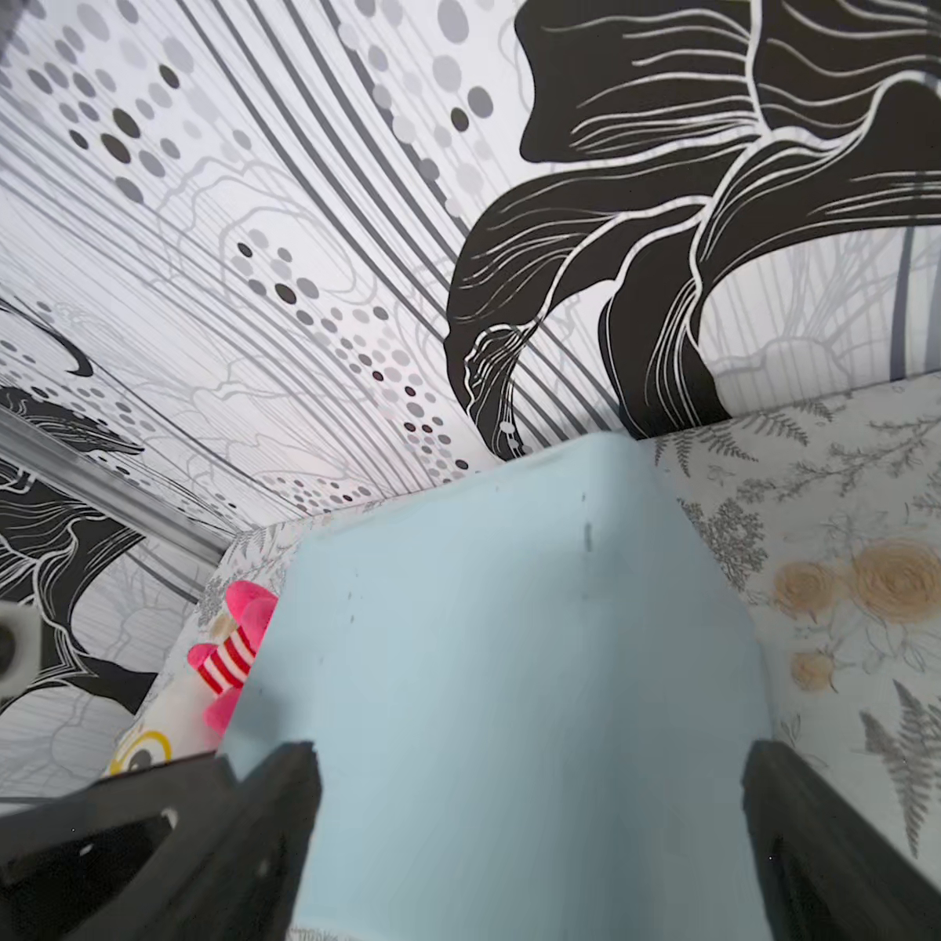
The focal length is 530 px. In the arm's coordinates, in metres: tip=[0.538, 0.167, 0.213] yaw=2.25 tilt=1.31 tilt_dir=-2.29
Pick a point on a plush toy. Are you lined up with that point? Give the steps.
Plush toy: pixel (221, 661)
Going straight down, the gripper lands at: (792, 927)
Offset right in the picture ≈ -0.374 m
Offset up in the picture ≈ 0.170 m
Picture right, in the arm's axes = (cos(yaw), sin(yaw)) = (cos(2.25), sin(2.25)) = (-0.628, 0.778)
Picture up, in the arm's axes = (-sin(yaw), cos(yaw)) = (-0.778, -0.628)
Move = offset right · picture right + offset up · picture up = -0.374 · (-0.628, 0.778) + 0.170 · (-0.778, -0.628) = (0.103, -0.398) m
Goal = tip + move = (0.538, 0.167) + (0.103, -0.398) = (0.641, -0.231) m
Length of the move = √(0.103² + (-0.398)²) = 0.411 m
Lined up (within 0.02 m)? 0.411 ≥ 0.02, so no
